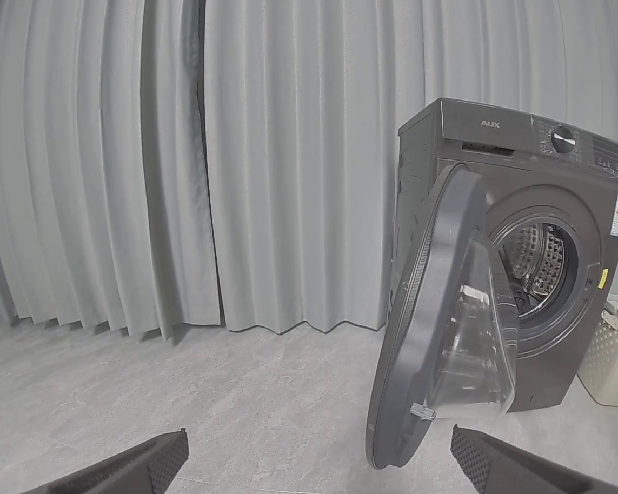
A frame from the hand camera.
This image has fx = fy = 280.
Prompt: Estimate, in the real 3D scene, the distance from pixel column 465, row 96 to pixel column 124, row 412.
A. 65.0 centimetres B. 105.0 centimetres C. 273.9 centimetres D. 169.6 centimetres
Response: D

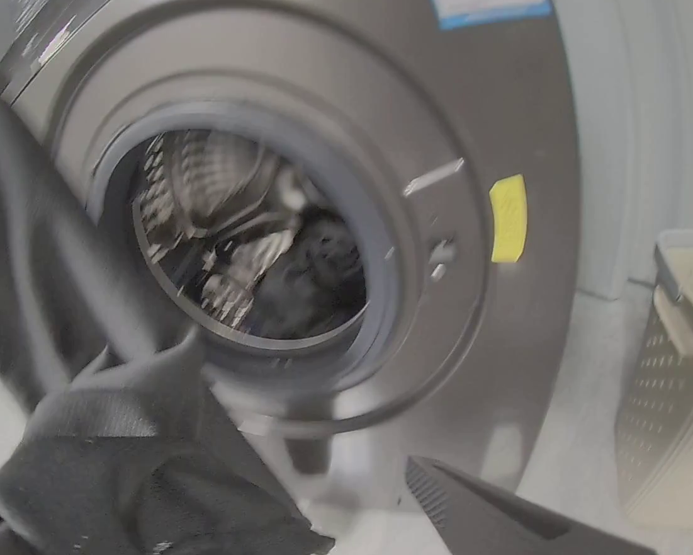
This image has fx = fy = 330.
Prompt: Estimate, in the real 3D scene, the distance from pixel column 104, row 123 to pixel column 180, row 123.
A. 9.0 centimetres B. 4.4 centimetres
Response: A

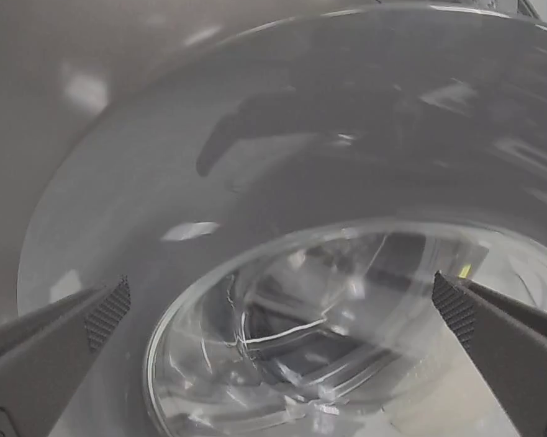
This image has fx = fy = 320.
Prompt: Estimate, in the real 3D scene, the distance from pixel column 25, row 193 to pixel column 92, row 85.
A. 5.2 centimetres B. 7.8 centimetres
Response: B

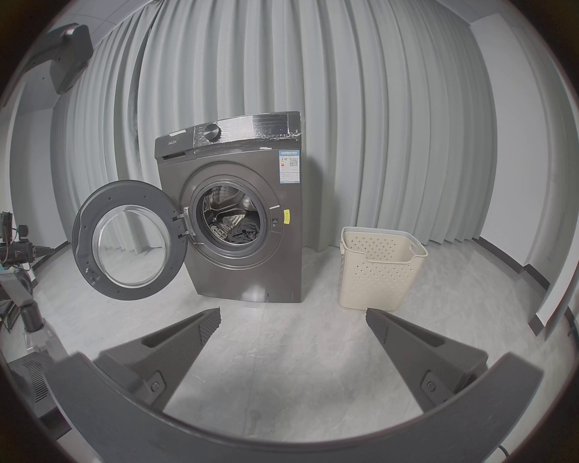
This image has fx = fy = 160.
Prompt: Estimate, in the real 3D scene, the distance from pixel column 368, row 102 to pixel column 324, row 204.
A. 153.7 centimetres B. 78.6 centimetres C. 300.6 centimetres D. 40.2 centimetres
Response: B

